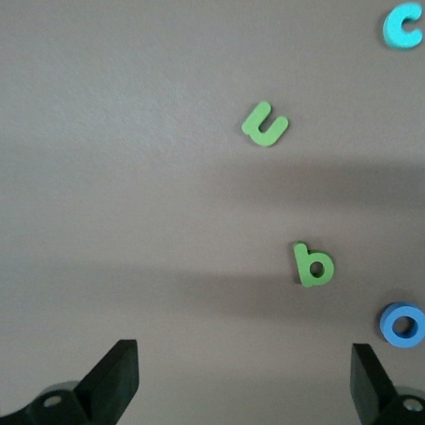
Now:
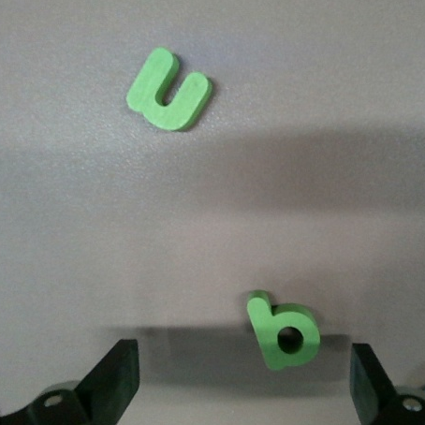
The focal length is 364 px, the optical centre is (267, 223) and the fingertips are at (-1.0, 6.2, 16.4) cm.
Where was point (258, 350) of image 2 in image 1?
[296, 275]
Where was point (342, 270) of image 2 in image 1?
[348, 232]
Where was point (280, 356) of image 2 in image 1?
[310, 278]
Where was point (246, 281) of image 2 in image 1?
[294, 234]
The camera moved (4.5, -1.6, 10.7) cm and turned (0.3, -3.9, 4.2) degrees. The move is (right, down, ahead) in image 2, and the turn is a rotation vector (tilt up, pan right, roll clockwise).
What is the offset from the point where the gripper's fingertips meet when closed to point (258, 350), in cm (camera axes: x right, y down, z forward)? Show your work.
Match in image 1: (296, 275)
Lens distortion: small
Corrected for the turn = (296, 275) rotated by (-0.3, 3.9, -4.2) degrees = (325, 274)
Shift in y = 274 - 350 = -76 px
Pixels from centre = 274 - 223 = 51 px
Depth = (focal length * move down - pixels from centre * move ahead) / shift = (364 * (-1.6) - 51 * 10.7) / (-76) = (-582.4 - 545.7) / (-76) = -1128.1 / (-76) = 14.8 cm
Right of the camera = (x - centre x) * depth / focal length = (258 - 267) * 14.8 / 364 = -0.4 cm
Down from the camera = (y - centre y) * depth / focal length = (350 - 223) * 14.8 / 364 = 5.2 cm
From the fingertips = (right, down, depth) - fingertips = (-0.4, 5.2, 14.8) - (-1.0, 6.2, 16.4) = (0.6, -1.0, -1.6) cm
If I closed now, would that point be between the fingertips? maybe
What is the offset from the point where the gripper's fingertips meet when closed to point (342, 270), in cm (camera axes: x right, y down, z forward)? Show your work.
Match in image 1: (348, 232)
Lens distortion: small
Corrected for the turn = (348, 232) rotated by (-0.3, 3.9, -4.2) degrees = (375, 227)
Shift in y = 227 - 270 = -43 px
Pixels from centre = 227 - 223 = 4 px
Depth = (focal length * move down - pixels from centre * move ahead) / shift = (364 * (-1.6) - 4 * 10.7) / (-43) = (-582.4 - 42.8) / (-43) = -625.2 / (-43) = 14.5 cm
Right of the camera = (x - centre x) * depth / focal length = (342 - 267) * 14.5 / 364 = 3.0 cm
Down from the camera = (y - centre y) * depth / focal length = (270 - 223) * 14.5 / 364 = 1.9 cm
From the fingertips = (right, down, depth) - fingertips = (3.0, 1.9, 14.5) - (-1.0, 6.2, 16.4) = (4.0, -4.3, -1.9) cm
If I closed now, would that point be between the fingertips? no
